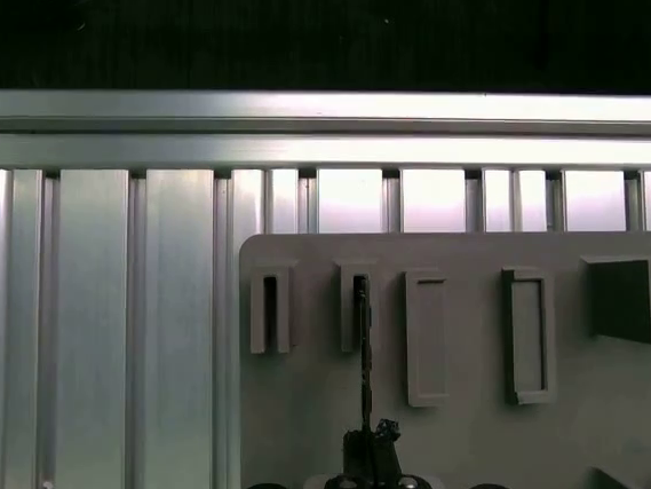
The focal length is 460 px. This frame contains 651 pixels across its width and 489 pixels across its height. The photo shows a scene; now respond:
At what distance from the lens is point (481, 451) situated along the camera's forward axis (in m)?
0.199

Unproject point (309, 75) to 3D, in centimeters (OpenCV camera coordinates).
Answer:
(-3.6, -38.5, 104.4)

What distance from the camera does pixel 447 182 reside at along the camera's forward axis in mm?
214

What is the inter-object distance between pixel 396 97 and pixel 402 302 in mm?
96

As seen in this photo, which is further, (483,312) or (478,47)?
(478,47)

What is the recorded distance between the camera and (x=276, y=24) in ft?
3.452

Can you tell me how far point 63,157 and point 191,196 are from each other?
61 mm

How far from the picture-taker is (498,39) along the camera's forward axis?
41.92 inches

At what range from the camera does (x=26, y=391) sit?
0.669ft

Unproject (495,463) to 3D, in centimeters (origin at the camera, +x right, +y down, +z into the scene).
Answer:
(7.7, 9.9, 19.9)

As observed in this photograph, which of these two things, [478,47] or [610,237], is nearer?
[610,237]

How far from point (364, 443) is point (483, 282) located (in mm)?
94

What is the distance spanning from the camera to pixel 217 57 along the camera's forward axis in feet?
3.422

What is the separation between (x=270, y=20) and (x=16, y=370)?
1.022m

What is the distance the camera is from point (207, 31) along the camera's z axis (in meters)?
1.048

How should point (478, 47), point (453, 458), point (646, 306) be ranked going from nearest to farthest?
point (646, 306) < point (453, 458) < point (478, 47)

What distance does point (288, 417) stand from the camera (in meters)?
0.200

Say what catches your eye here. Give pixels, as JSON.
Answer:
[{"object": "ram", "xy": [365, 355]}]
